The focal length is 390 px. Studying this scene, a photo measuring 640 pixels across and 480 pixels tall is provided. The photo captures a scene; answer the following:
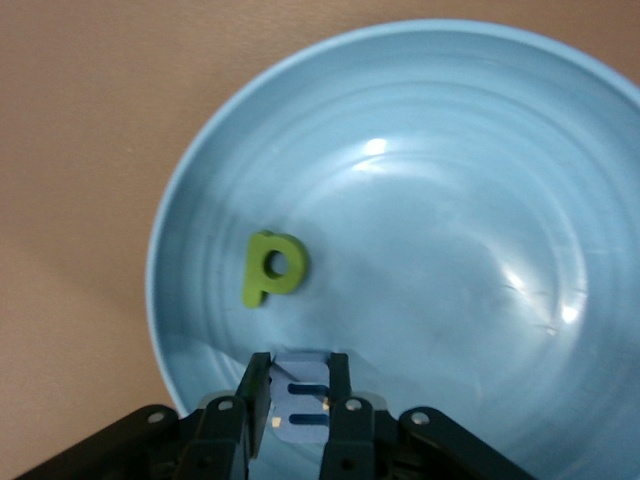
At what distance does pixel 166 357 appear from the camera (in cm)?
15.4

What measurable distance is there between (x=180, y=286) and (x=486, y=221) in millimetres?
123

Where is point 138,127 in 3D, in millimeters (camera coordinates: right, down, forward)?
(-77, -49, 161)

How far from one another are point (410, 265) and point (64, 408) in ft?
0.624

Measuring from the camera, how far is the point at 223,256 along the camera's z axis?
0.161m

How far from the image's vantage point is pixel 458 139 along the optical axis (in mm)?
141

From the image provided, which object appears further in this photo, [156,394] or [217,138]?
[156,394]

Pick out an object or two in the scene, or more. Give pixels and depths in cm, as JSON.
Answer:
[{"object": "green letter", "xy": [274, 265], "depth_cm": 15.9}, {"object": "blue plate", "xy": [450, 251], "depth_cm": 15.1}, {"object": "pale blue letter", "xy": [303, 400], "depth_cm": 15.2}]

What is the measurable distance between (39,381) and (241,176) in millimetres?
157

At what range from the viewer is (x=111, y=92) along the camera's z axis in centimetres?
16.0

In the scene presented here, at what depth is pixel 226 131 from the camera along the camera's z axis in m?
0.134

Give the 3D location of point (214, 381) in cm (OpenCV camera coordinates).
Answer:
(-4.7, 5.9, 16.7)

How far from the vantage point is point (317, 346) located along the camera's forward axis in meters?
0.167

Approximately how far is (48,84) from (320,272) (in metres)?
0.140

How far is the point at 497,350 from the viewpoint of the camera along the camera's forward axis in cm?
15.6

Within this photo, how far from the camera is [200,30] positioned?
15.0cm

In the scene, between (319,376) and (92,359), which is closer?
(319,376)

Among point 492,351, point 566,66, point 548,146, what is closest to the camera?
point 566,66
